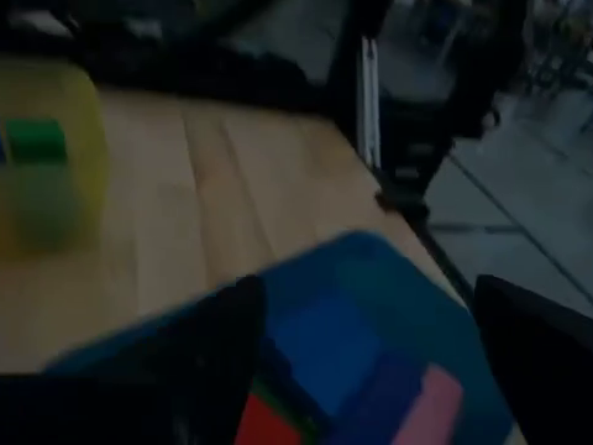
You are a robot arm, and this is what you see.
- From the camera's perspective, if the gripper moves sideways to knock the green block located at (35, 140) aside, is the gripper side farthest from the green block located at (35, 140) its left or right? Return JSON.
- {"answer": "right"}
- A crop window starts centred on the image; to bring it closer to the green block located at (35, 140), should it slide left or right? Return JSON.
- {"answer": "left"}
